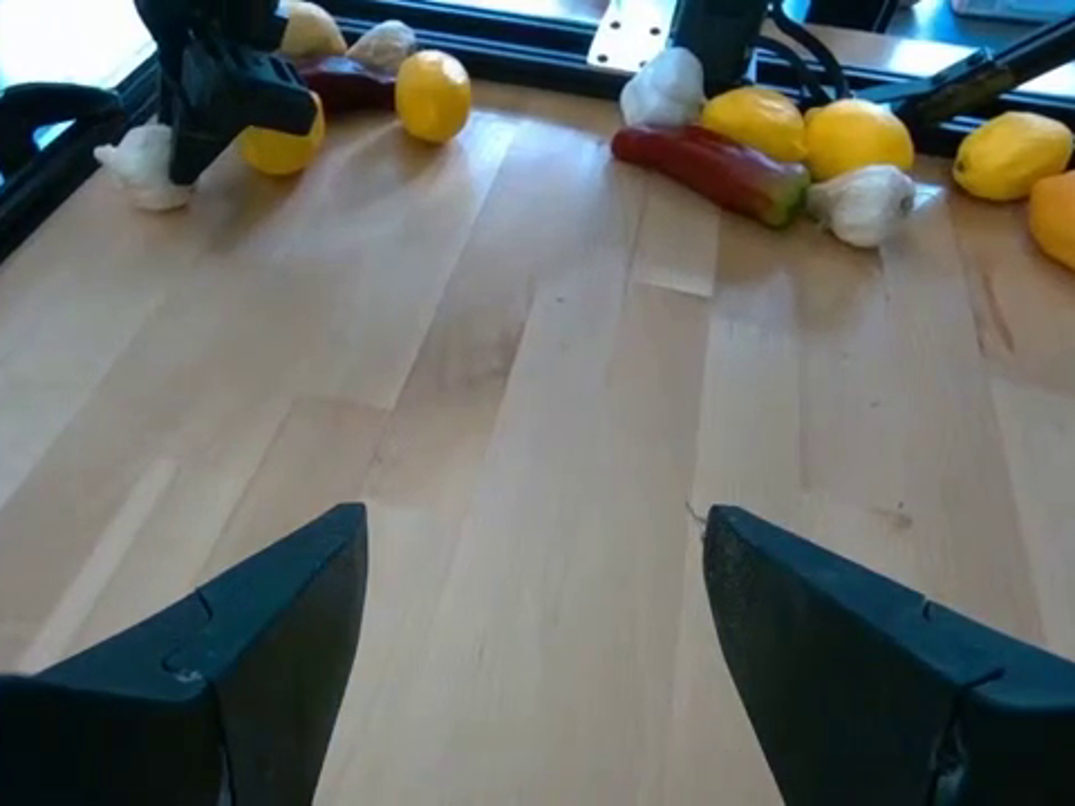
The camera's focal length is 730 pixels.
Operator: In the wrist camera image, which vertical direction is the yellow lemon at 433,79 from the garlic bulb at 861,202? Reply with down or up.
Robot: up
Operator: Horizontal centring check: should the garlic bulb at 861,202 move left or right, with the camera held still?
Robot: left
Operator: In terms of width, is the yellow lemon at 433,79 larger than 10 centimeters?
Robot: no
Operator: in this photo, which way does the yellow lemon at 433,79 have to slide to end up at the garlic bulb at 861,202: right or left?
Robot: right
